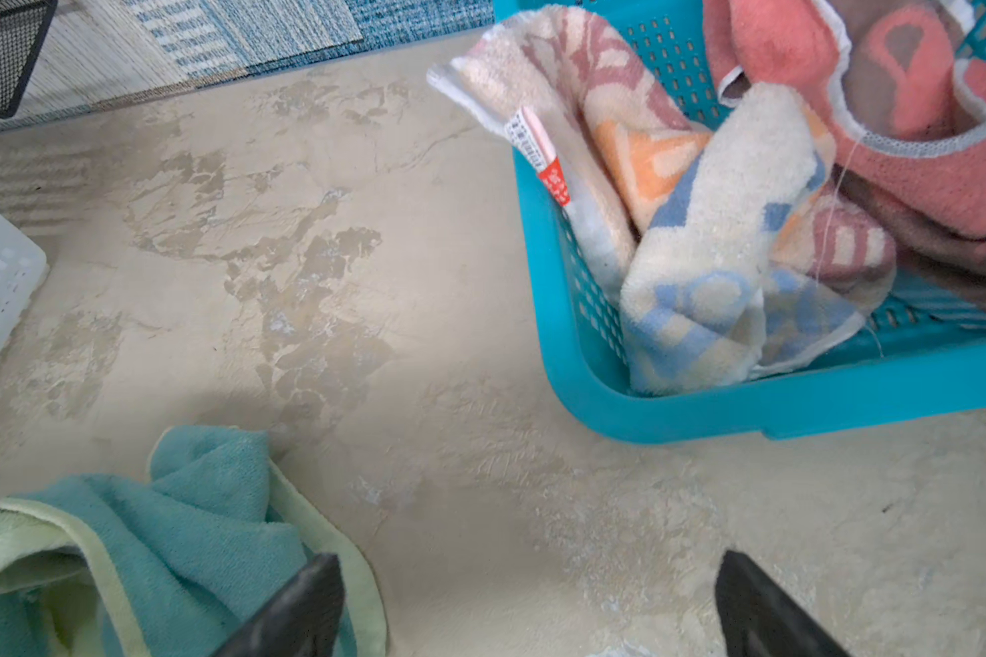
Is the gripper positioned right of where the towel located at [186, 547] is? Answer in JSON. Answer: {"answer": true}
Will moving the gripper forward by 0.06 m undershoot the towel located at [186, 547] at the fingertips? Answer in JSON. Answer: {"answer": true}
